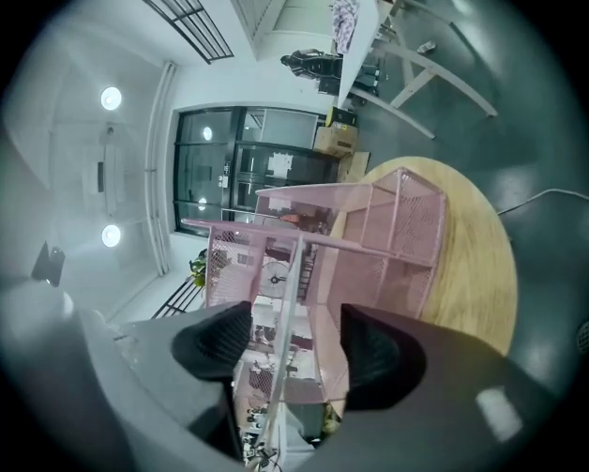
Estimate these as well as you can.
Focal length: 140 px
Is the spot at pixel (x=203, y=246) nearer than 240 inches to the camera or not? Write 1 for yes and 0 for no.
1
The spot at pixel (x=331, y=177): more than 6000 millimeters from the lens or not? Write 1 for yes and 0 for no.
0
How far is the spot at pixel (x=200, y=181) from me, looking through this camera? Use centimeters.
327.5 centimeters.
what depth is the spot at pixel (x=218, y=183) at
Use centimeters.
About 317.1 centimeters from the camera.
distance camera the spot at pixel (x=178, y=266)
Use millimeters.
I'd estimate 3787 millimeters.
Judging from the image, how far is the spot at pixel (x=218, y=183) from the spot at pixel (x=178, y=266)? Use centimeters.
It's about 305.3 centimeters.
